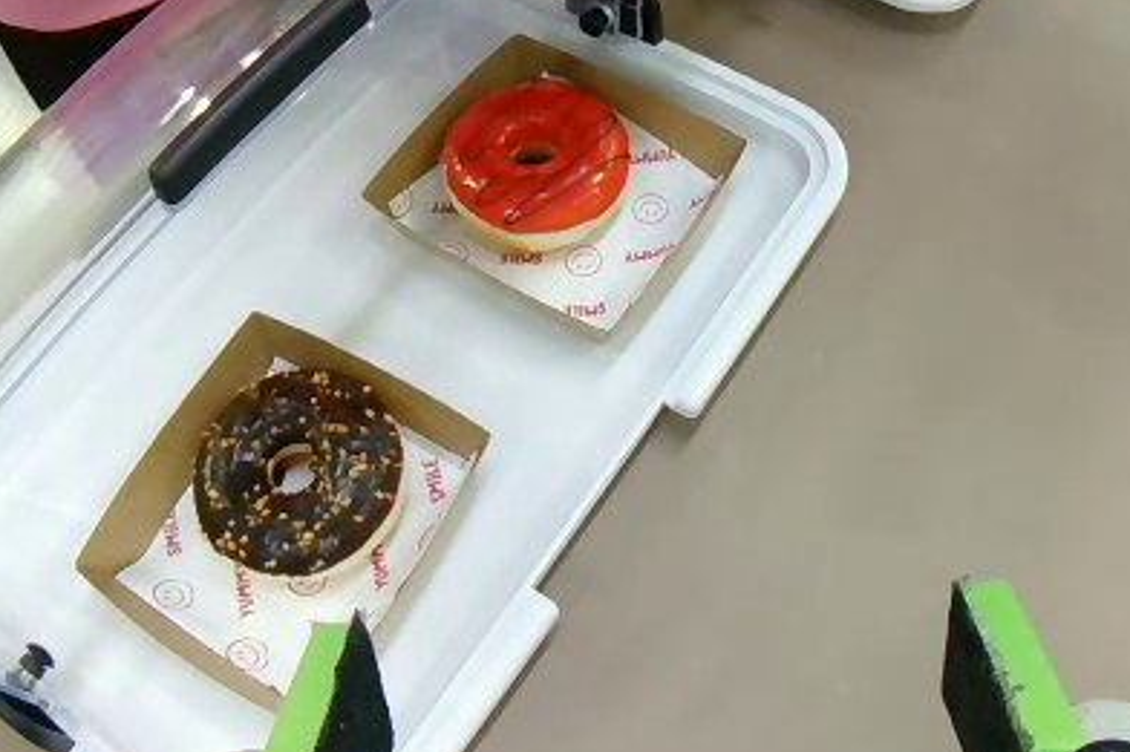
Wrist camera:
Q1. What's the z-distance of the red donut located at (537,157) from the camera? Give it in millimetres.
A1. 502 millimetres

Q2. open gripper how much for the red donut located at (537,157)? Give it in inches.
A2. 3.4 inches

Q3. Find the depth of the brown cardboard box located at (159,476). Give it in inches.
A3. 16.5 inches

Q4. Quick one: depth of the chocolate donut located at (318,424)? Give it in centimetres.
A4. 41.8 centimetres

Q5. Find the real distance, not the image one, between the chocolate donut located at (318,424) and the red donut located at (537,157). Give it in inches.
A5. 6.7 inches

